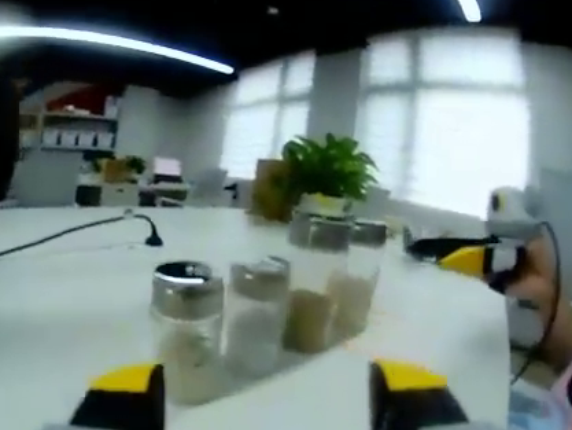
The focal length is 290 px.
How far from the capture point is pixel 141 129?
4.62 m

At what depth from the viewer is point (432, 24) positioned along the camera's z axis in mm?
2101

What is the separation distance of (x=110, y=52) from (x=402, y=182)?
4.79 m

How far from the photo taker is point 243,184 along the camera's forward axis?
3.98 meters

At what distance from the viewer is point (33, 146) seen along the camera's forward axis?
3138mm

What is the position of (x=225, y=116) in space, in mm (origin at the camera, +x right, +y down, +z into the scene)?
(-970, -1640, 4459)

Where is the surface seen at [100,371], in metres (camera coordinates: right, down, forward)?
(-0.133, 0.111, 0.152)

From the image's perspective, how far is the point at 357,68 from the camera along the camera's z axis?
2757mm

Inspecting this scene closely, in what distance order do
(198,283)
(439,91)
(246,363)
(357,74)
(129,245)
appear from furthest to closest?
(357,74)
(439,91)
(129,245)
(246,363)
(198,283)

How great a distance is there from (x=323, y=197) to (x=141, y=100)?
16.403 ft

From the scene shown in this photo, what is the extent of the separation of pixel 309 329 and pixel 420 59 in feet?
9.47

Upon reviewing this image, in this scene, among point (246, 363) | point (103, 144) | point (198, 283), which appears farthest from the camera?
point (103, 144)

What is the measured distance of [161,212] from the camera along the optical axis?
1003 millimetres

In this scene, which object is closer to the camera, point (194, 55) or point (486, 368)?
point (486, 368)

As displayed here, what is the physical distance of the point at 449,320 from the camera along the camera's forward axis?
1.117 feet

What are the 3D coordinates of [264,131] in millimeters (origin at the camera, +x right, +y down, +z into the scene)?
(-288, -1144, 3790)

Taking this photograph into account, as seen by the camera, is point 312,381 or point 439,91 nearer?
point 312,381

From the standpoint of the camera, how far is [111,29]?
8.236ft

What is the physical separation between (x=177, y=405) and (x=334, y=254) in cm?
16.3

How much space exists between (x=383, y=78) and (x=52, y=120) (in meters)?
4.82

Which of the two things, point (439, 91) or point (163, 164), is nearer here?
point (439, 91)

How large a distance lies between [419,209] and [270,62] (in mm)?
2935

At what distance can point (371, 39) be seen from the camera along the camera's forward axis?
8.565ft
